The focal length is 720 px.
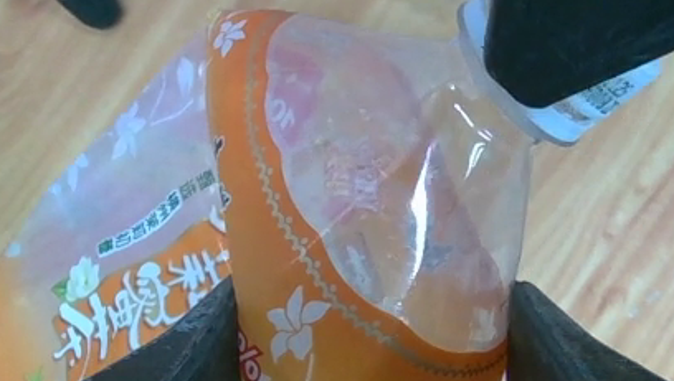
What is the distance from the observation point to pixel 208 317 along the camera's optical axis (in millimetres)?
119

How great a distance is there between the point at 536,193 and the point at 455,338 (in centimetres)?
20.2

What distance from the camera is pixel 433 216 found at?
0.119m

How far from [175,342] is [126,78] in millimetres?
257

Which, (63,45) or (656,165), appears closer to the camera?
(656,165)

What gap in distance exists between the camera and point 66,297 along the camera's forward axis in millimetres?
179

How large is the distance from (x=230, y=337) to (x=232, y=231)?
19 millimetres

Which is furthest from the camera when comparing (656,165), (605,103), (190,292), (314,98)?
(656,165)

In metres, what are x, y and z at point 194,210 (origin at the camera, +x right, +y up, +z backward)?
(-0.032, -0.005, -0.165)

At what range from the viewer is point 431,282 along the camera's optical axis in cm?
11.8

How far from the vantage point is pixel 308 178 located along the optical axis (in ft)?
0.403

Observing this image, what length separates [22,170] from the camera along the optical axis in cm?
34.6

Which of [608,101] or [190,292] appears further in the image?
[190,292]

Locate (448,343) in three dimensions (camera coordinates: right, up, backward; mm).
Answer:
(19, -26, -119)

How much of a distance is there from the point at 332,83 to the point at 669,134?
22.5 cm

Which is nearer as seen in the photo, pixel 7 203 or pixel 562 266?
pixel 562 266

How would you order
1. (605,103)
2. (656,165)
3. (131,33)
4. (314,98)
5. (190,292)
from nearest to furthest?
(605,103) → (314,98) → (190,292) → (656,165) → (131,33)

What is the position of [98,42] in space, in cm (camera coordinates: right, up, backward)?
(-11.1, 7.0, -34.6)

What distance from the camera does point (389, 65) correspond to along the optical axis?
130 millimetres

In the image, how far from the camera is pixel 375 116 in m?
0.124

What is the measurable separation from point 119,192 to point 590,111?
118 mm

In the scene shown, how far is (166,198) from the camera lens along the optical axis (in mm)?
170

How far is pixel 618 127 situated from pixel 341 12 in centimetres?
13.5
